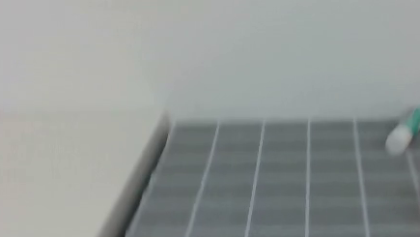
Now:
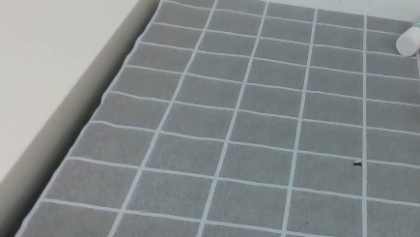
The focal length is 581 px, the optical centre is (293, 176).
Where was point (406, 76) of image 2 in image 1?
[399, 173]
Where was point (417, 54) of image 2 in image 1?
[406, 150]
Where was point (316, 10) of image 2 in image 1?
[309, 120]
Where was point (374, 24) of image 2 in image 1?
[362, 125]
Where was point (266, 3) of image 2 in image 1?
[263, 121]
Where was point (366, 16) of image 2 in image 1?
[355, 119]
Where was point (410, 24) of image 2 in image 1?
[396, 122]
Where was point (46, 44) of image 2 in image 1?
[71, 197]
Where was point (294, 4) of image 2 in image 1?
[288, 119]
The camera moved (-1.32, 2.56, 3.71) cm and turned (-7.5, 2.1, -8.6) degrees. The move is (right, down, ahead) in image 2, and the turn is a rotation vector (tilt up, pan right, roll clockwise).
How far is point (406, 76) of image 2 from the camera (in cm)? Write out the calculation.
In image 1: (399, 173)
Lens distortion: small
Corrected for the turn = (399, 173) rotated by (7.5, -2.1, 8.6) degrees = (383, 111)
Parallax in y = 111 − 76 = 35 px
Pixels from centre = 111 − 176 = -65 px
Depth = (focal length × move down − pixels from centre × move ahead) ÷ parallax = (581 × 2.56 − (-65) × 3.71) ÷ 35 = (1487.36 − (-241.15)) ÷ 35 = 1728.51 ÷ 35 = 49.4 cm
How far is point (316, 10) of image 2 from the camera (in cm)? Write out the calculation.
In image 1: (309, 120)
Lens distortion: small
Corrected for the turn = (309, 120) rotated by (7.5, -2.1, 8.6) degrees = (302, 44)
Parallax in y = 44 − 10 = 34 px
Pixels from centre = 44 − 176 = -132 px
Depth = (focal length × move down − pixels from centre × move ahead) ÷ parallax = (581 × 2.56 − (-132) × 3.71) ÷ 34 = (1487.36 − (-489.72)) ÷ 34 = 1977.08 ÷ 34 = 58.1 cm
